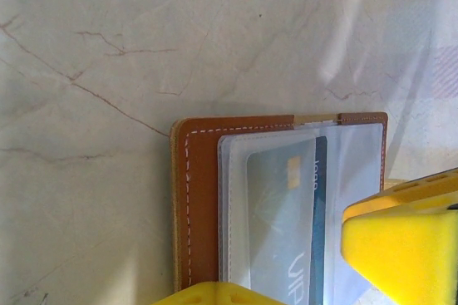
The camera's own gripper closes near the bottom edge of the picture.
| sideways offset of the blue credit card near (320, 163) from fingertips | 4.2 centimeters right. |
| the blue credit card near (320, 163) axial distance ahead of gripper | 5.0 centimeters. |
| Cam view up-or-down from the tool axis for the blue credit card near (320, 163) | Up. |
